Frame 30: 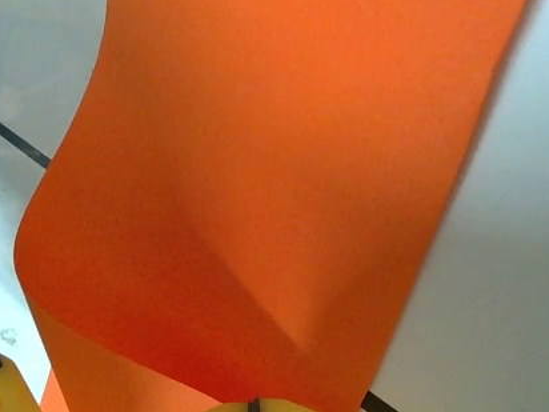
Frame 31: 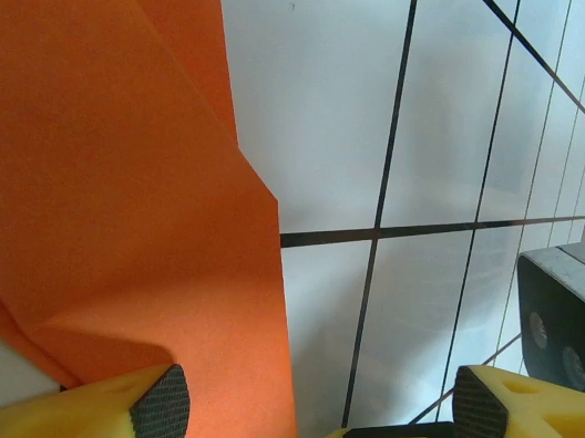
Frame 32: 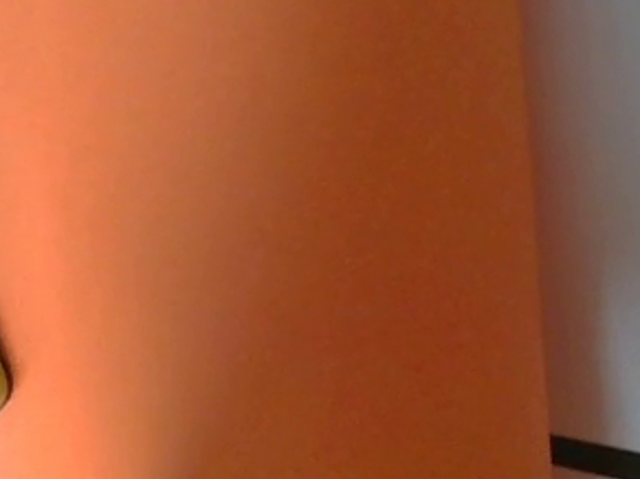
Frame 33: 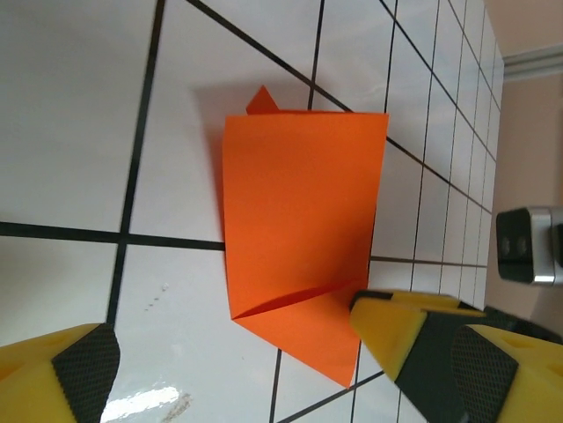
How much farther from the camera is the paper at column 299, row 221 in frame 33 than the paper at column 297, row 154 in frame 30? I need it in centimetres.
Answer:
7.7 cm
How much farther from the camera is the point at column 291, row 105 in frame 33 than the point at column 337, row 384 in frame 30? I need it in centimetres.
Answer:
9.5 cm
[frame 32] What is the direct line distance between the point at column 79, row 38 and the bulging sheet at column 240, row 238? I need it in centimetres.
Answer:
3.1 cm
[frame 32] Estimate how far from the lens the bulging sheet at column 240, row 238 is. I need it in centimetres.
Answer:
9.4 cm
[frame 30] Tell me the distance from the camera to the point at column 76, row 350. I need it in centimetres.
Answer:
15.0 cm
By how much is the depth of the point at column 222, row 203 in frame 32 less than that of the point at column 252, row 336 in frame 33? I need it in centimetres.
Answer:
8.5 cm
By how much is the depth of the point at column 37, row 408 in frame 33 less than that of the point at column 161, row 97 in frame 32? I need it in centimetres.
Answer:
3.1 cm
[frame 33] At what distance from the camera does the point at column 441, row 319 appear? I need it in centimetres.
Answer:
15.5 cm
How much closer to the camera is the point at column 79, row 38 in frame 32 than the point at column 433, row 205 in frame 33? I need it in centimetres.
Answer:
28.7 cm
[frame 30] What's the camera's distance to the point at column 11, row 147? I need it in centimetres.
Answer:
16.8 cm
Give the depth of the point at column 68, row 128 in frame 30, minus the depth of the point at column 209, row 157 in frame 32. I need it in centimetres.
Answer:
4.9 cm
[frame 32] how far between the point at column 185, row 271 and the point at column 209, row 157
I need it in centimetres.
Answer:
1.3 cm
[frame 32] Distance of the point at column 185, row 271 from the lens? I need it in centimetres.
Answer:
9.8 cm
